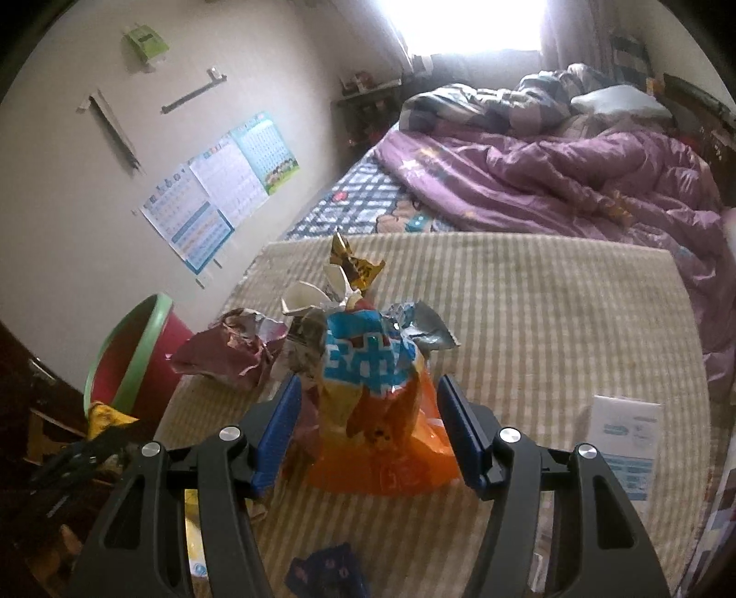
### What's the camera's distance to the spot at pixel column 537, row 179? Answer in m. Round it.
about 0.67 meters

### Determine the distance from the spot at pixel column 262, row 395 to the spot at pixel column 464, row 154. Answer in m. Round it.
about 1.11 meters

### Please estimate how far the spot at pixel column 512, row 314 lies from the spot at pixel column 220, row 451. Answer in m. Round it.
about 0.21 meters

### How much distance separates the camera from the spot at pixel column 512, row 314? Answer in m. Round it.
about 0.20 meters

### What's the z-distance of the spot at pixel column 464, row 154 from the camera? Answer in m. Round it.
about 0.95 meters

### The spot at pixel column 220, row 451 is how far from the camera? Answer in m. Round it.
about 0.06 meters

